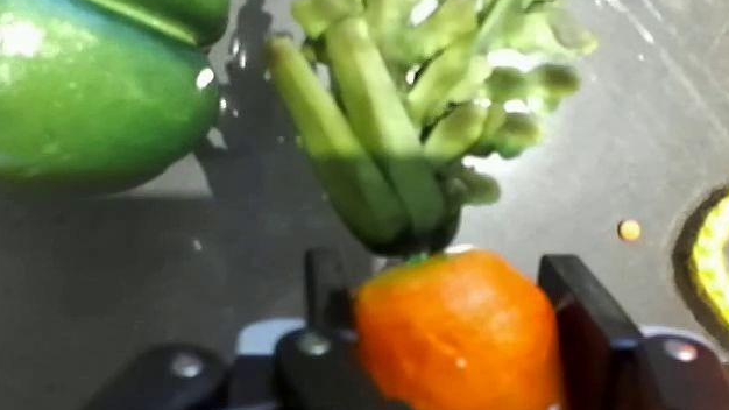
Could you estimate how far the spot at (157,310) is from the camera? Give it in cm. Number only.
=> 24.4
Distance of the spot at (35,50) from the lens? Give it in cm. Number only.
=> 16.8
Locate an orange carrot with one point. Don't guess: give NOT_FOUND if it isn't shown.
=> (480,395)
